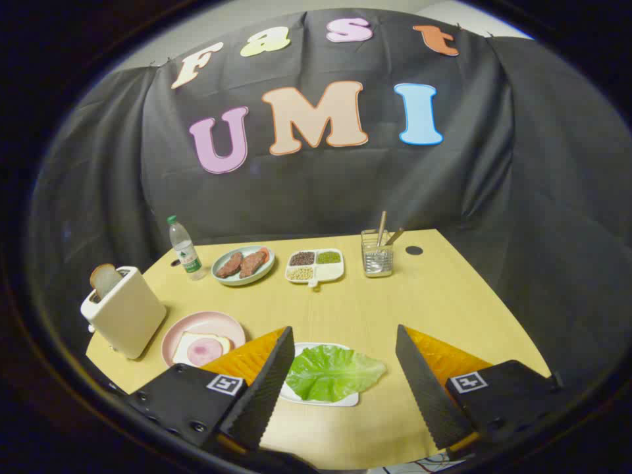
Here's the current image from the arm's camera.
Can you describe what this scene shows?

A pale wooden table is set with food and kitchen items, including a toaster, a bottle, plates of food, a divided dish and a wire utensil holder. Behind it hangs a black cloth with colourful letters spelling "Fast UMI". The two jaws of a gripper reach in from the bottom of the view.

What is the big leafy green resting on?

A white tray

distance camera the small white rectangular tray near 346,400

approx. 22.9 cm

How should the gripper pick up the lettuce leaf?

Pinch it lightly near the thick central rib and lift slowly so it doesn't tear or get crushed.

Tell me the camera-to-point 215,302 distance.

approx. 51.4 cm

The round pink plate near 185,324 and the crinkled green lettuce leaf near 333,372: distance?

approx. 36.0 cm

